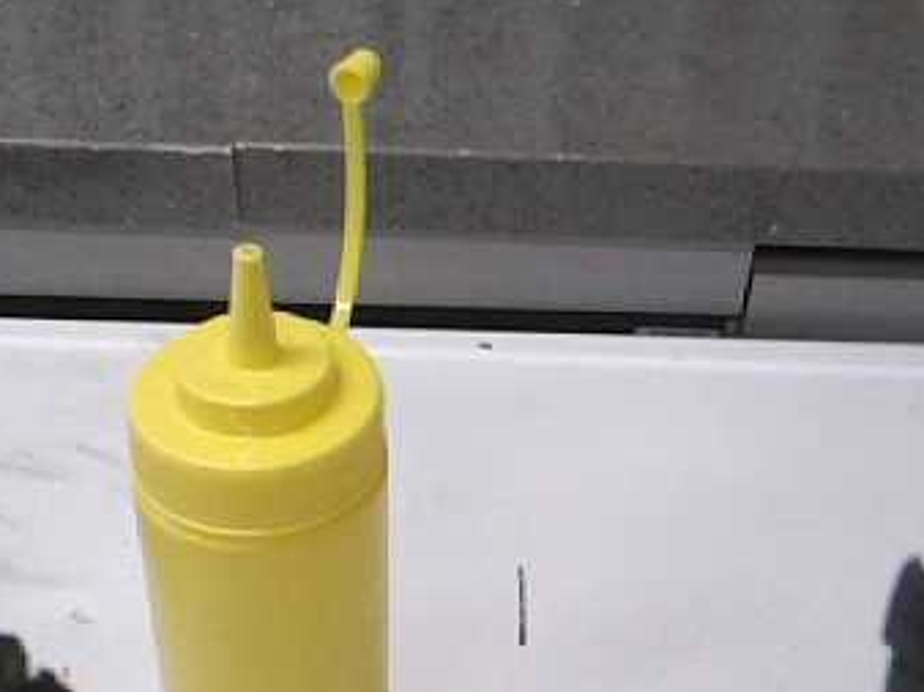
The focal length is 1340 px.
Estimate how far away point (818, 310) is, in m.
0.608
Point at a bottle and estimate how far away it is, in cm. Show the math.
Pixel: (258, 411)
Opposite edges: (136, 474), (387, 469)
Size in the image = √((387 - 136)² + (474 - 469)²) = 251 px
Physical size ≈ 5.8 cm
Depth = focal length × physical size / size in the image = 1340 × 5.8 / 251 = 31.0 cm
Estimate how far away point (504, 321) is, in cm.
61.6
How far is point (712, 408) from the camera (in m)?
0.571
